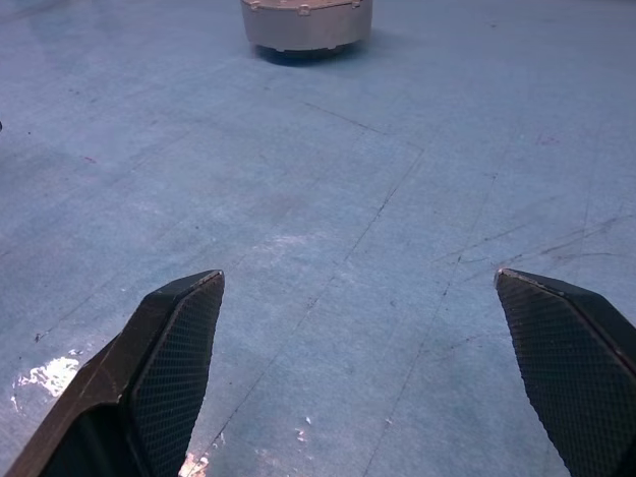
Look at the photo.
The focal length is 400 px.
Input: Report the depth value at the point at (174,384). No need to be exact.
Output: About 0.07 m.
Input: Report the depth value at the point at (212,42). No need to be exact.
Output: About 0.32 m.
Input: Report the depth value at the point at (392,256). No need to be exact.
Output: About 0.16 m.
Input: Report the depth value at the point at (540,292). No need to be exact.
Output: About 0.08 m.
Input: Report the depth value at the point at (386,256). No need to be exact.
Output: About 0.16 m.
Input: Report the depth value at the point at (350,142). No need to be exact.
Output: About 0.21 m.
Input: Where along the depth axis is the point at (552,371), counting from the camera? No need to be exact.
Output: 0.08 m or so.
